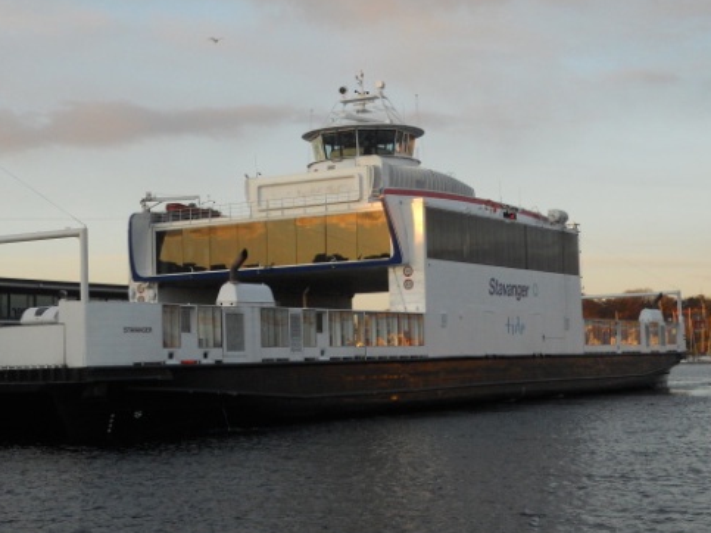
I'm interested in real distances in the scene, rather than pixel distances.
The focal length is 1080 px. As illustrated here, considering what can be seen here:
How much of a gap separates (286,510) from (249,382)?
15.4m

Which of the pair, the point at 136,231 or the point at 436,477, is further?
the point at 136,231

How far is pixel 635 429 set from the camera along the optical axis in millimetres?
38021

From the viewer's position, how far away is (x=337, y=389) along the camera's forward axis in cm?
4030

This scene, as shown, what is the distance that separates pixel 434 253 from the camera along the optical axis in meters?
46.5

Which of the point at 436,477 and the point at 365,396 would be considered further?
the point at 365,396

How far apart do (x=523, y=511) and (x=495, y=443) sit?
11709 millimetres

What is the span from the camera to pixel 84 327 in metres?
30.7

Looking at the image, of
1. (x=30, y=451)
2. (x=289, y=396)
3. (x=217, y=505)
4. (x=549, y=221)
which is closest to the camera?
(x=217, y=505)

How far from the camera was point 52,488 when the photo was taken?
2349cm

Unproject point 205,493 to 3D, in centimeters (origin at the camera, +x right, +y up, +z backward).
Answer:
(-317, -481, -2256)

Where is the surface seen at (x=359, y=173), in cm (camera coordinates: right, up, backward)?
(19, 423, -4873)

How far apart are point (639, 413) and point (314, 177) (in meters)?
17.6

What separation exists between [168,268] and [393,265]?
10700mm

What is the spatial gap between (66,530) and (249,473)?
713 cm

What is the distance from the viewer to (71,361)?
30.8 m

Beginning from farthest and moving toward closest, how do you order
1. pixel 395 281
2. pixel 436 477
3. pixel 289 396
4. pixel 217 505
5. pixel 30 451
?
pixel 395 281, pixel 289 396, pixel 30 451, pixel 436 477, pixel 217 505

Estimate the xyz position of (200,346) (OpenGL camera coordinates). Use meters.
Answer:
(-5.01, -2.60, -34.63)

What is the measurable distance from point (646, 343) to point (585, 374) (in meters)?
11.4

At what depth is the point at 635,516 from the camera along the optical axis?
2056 centimetres

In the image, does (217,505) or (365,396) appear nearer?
(217,505)

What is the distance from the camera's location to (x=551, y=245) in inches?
2256

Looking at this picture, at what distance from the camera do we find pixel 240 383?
3561cm
